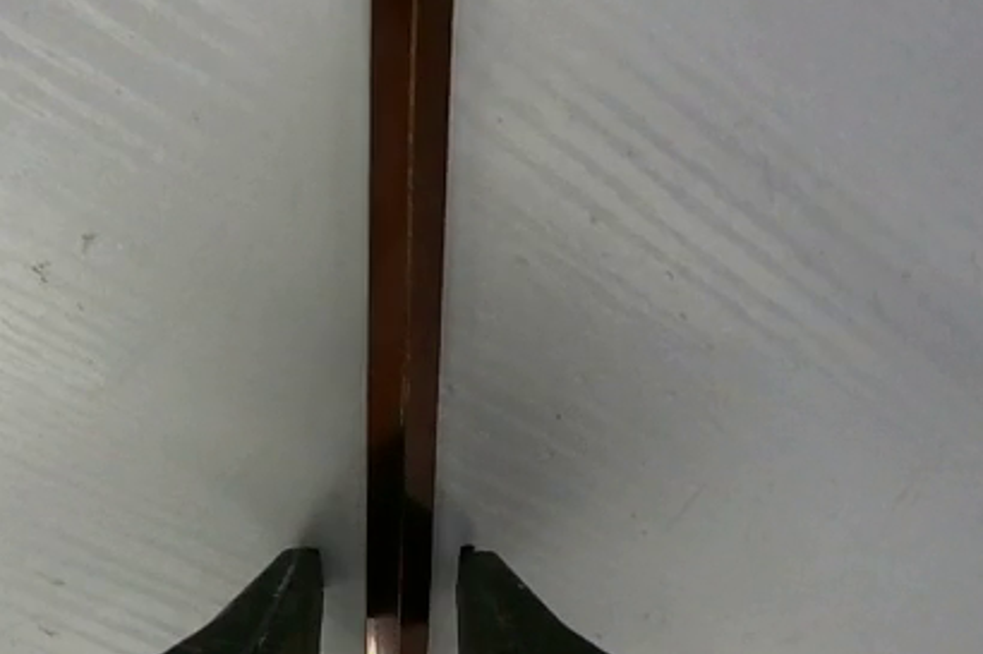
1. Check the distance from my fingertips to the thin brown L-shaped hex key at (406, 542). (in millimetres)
It's 6 millimetres.
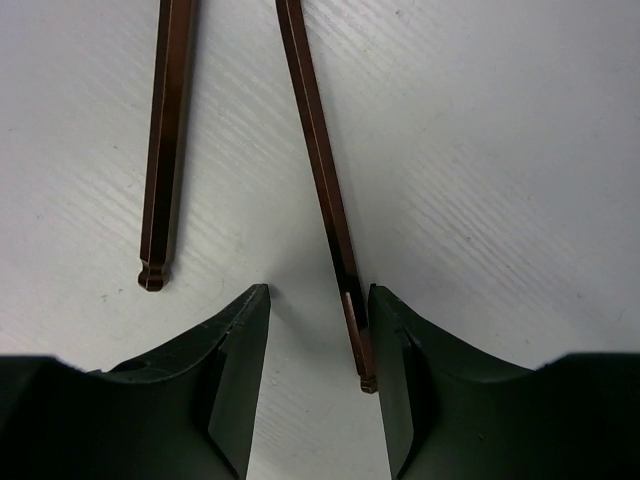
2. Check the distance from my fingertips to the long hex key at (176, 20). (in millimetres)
It's 104 millimetres.
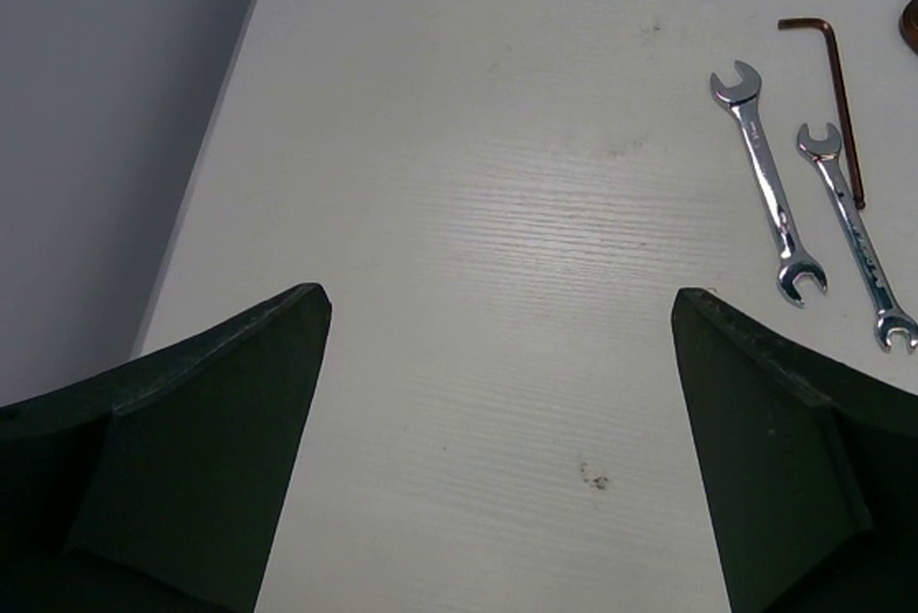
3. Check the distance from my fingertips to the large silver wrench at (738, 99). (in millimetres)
It's 285 millimetres.
